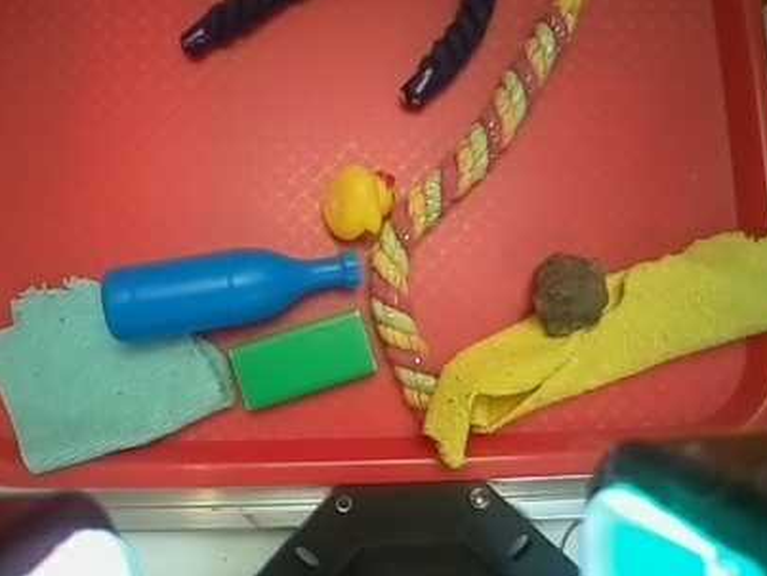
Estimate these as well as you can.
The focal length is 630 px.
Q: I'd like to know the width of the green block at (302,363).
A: ~3.0 cm
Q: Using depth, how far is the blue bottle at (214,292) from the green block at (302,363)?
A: ~4.9 cm
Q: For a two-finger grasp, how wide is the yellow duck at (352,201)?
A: ~2.9 cm
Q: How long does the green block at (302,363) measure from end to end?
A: ~6.1 cm
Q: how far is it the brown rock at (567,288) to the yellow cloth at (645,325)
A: ~4.1 cm
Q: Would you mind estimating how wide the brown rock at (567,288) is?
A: ~3.4 cm
